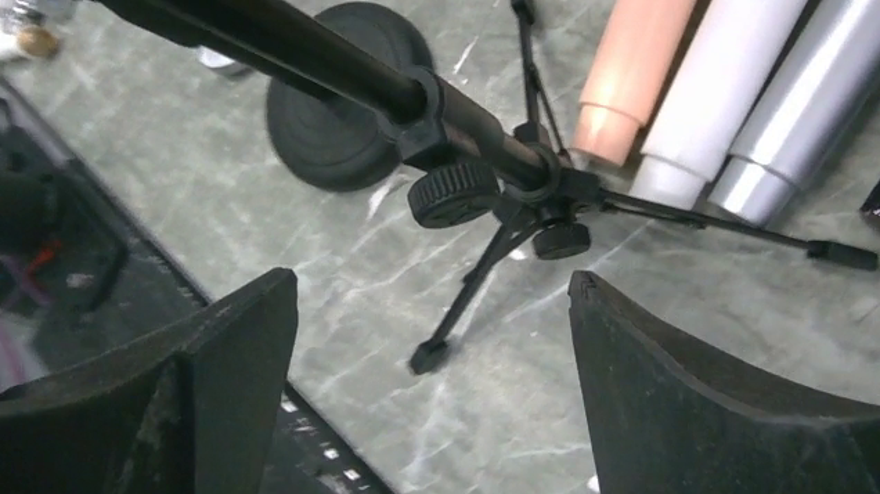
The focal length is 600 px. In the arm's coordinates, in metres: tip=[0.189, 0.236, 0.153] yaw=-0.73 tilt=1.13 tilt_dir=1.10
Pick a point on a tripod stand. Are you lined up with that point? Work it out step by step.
Tripod stand: at (543, 222)
Spot straight below the gripper: (592, 300)
Error right in the image ≈ 0.000 m
Error up in the image ≈ 0.027 m
Image right, in the arm's axes = (cos(yaw), sin(yaw)) = (cos(-0.73), sin(-0.73)) = (0.745, -0.667)
Image up, in the arm's axes = (-sin(yaw), cos(yaw)) = (0.667, 0.745)
Move = error right × image right + error up × image up = 0.000 × (0.745, -0.667) + 0.027 × (0.667, 0.745) = (0.018, 0.020) m
Goal = tip + move = (0.189, 0.236) + (0.018, 0.020) = (0.207, 0.256) m
Distance to move = √(0.018² + 0.020²) = 0.027 m
Lined up (within 0.02 m)? 0.027 ≥ 0.02, so no
